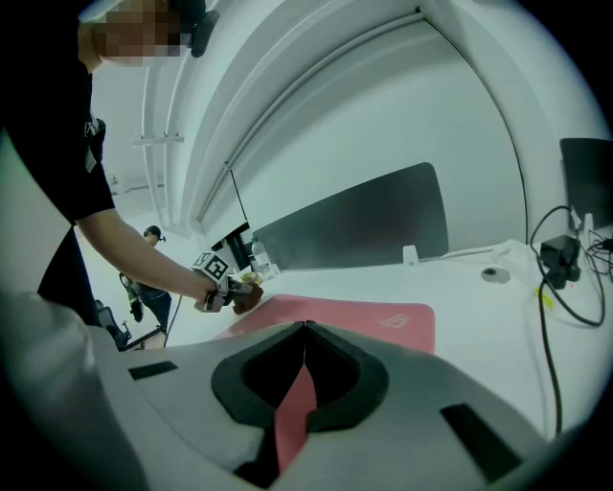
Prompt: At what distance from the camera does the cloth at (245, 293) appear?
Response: The depth is 44.3 centimeters.

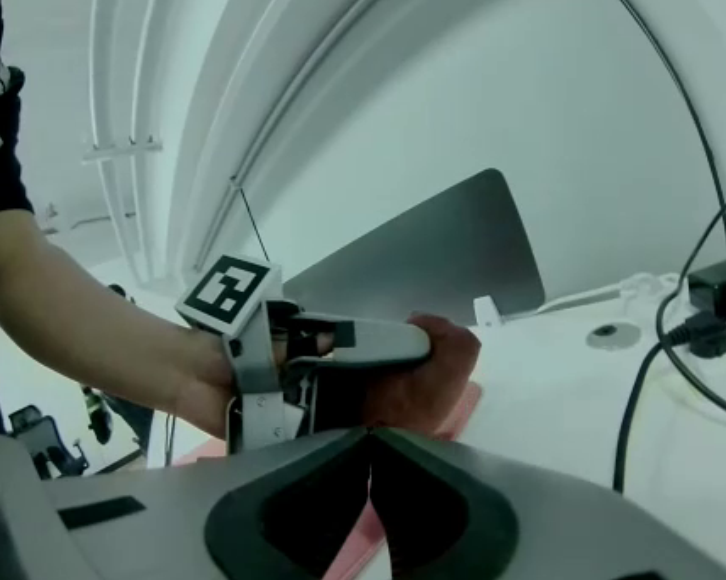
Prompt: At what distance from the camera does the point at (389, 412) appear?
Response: The depth is 17.9 centimeters.

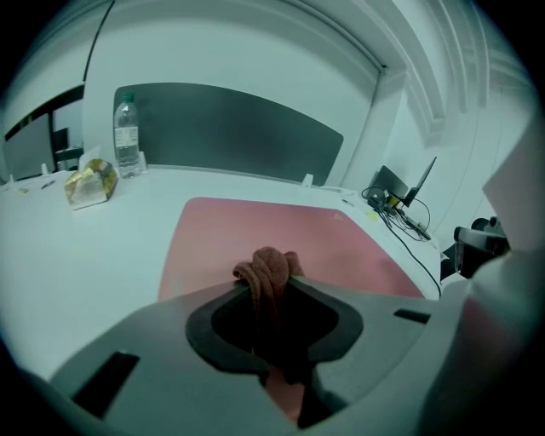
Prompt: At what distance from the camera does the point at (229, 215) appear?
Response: The depth is 22.9 centimeters.

